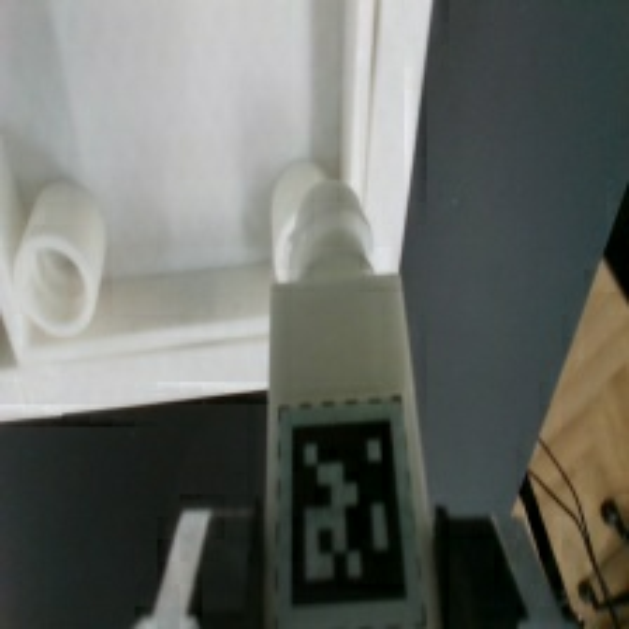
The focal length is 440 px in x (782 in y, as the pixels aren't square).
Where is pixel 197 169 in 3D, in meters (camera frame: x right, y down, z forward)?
(-0.060, -0.039, 0.220)

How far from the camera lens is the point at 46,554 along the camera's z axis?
31.9cm

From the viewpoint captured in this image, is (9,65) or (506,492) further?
(506,492)

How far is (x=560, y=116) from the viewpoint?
24.3 centimetres

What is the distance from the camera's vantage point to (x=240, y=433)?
30.0 centimetres

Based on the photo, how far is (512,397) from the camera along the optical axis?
329 mm

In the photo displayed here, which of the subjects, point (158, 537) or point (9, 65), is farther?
point (158, 537)

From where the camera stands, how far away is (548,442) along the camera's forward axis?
1.655m

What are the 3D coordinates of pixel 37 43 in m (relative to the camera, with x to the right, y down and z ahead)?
(-0.118, -0.063, 0.187)

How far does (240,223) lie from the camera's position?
23.4 cm

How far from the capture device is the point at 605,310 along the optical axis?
144.5 cm

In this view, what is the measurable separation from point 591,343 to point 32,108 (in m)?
1.667

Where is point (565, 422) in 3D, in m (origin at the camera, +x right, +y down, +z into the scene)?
(0.902, 0.232, 1.628)

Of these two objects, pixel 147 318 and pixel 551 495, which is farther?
pixel 551 495

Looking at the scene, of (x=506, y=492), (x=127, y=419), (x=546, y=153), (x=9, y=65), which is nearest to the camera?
(x=9, y=65)

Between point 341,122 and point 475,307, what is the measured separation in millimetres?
123

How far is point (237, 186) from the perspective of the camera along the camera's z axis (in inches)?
8.90

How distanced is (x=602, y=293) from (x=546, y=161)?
54.76 inches

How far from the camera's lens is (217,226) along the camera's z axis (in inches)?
9.16

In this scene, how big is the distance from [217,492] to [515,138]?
233mm

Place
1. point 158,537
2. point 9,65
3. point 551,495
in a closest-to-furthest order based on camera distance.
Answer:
1. point 9,65
2. point 158,537
3. point 551,495

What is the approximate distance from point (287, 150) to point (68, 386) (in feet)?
0.422

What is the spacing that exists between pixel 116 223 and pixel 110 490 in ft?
0.422
